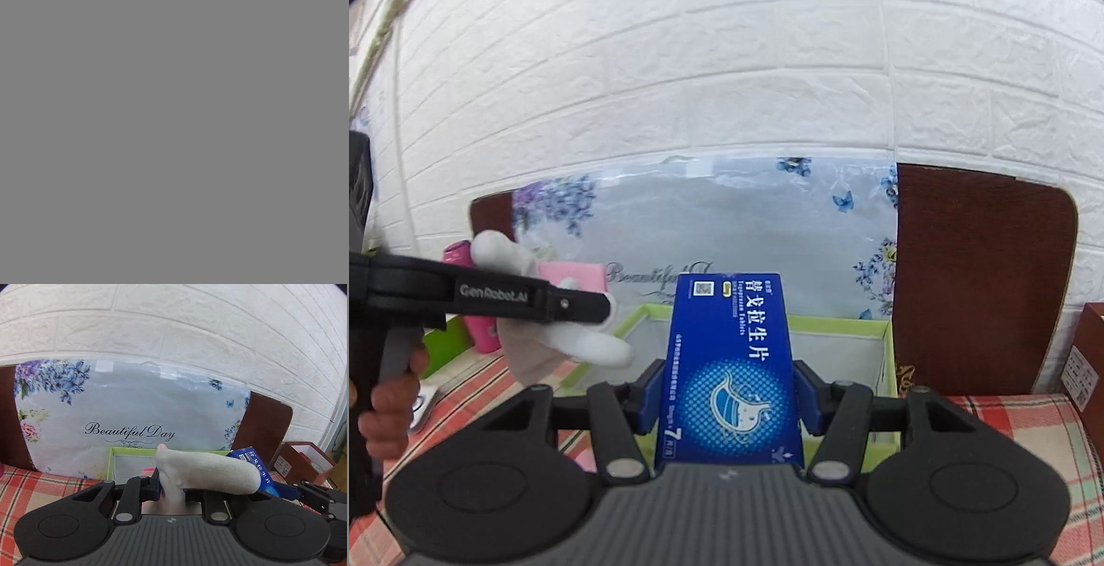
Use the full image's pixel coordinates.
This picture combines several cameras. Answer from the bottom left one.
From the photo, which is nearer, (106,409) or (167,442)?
(106,409)

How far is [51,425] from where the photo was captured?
0.244 m

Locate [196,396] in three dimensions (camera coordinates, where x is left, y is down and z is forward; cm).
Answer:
(-4.6, -6.3, 28.8)

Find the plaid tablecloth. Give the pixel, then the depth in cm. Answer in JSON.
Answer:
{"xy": [43, 483], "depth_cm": 26.4}

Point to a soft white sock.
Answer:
[206,472]

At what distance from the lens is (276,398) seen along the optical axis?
36.5 centimetres

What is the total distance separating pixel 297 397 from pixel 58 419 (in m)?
0.626

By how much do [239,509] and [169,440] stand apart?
26.0 cm

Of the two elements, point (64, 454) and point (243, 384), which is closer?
point (64, 454)

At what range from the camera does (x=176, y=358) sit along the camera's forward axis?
0.878 ft

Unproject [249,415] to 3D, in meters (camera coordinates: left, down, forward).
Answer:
(-0.179, -0.036, 0.341)

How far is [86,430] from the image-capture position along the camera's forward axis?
0.271 meters

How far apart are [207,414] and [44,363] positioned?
1.065 ft

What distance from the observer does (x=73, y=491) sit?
0.279 metres

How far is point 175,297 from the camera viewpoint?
20.6 cm

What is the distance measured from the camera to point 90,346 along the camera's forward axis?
0.726 ft

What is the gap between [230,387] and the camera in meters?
0.297

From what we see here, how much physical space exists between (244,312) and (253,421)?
0.252m

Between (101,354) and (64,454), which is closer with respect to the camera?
(101,354)
